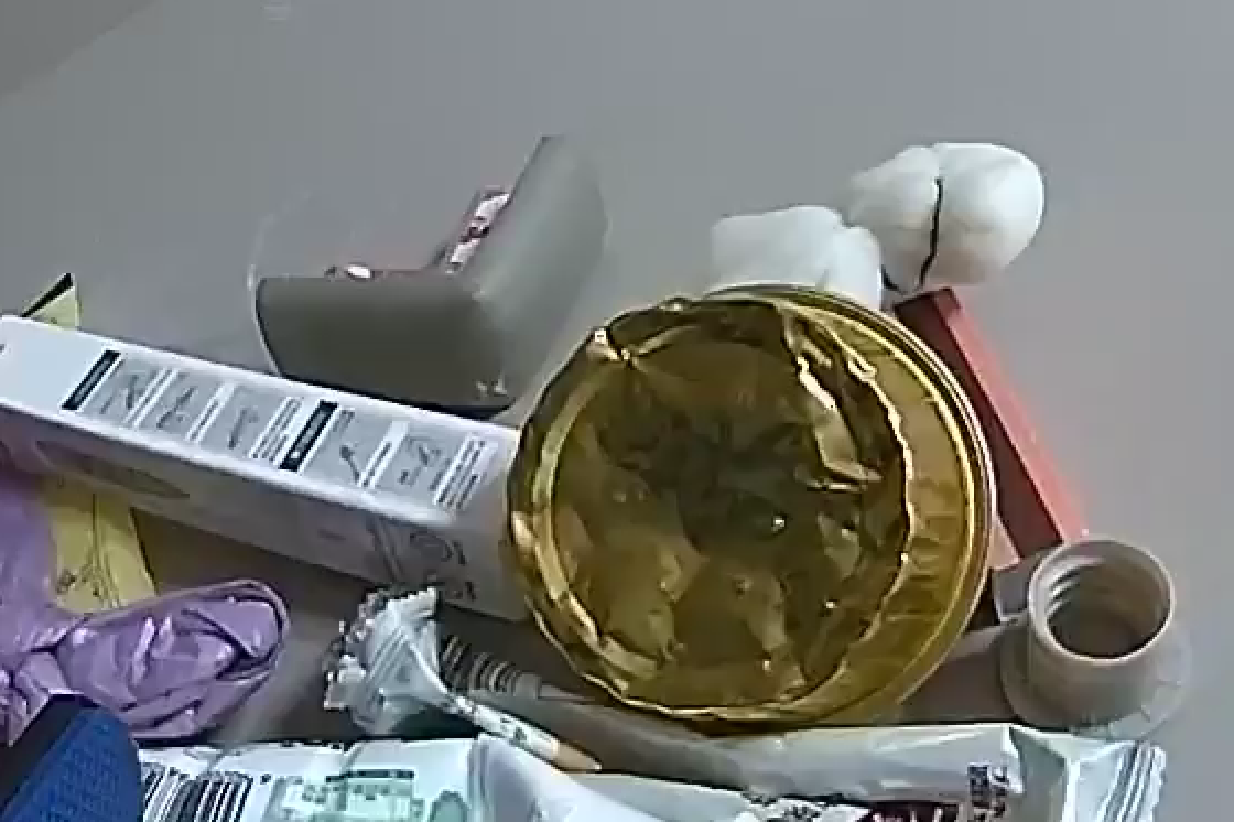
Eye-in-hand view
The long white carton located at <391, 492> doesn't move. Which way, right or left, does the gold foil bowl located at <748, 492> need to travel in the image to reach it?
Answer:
left
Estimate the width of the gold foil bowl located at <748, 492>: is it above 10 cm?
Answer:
no
